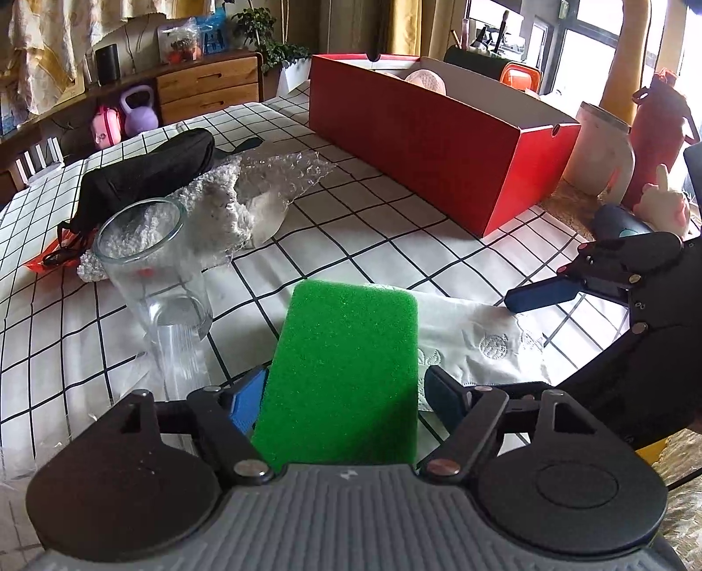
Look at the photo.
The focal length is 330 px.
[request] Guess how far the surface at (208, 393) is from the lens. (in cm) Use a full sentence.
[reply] In camera coordinates, the surface at (208, 393) has a depth of 9.3 cm.
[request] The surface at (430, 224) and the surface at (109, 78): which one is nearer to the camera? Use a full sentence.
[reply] In this photo, of the surface at (430, 224) and the surface at (109, 78), the one closer to the camera is the surface at (430, 224).
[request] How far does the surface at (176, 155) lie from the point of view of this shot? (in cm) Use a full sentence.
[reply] The depth at the surface at (176, 155) is 15.7 cm.
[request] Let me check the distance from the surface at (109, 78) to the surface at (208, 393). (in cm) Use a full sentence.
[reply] The surface at (208, 393) lies at a distance from the surface at (109, 78) of about 185.8 cm.
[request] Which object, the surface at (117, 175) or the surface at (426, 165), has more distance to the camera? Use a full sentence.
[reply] Between the surface at (117, 175) and the surface at (426, 165), the more distant from the lens is the surface at (426, 165).
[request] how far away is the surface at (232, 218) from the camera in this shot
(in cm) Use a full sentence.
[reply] The surface at (232, 218) sits 18.1 cm from the camera.
